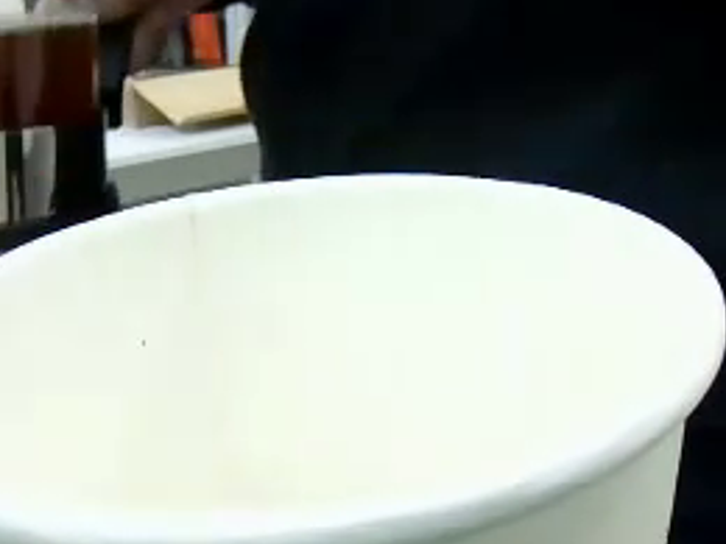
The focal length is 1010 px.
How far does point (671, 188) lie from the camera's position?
0.31 m

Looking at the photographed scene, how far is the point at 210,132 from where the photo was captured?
171.9 centimetres

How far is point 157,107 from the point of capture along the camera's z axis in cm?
175.8

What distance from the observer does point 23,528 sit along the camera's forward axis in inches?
2.75
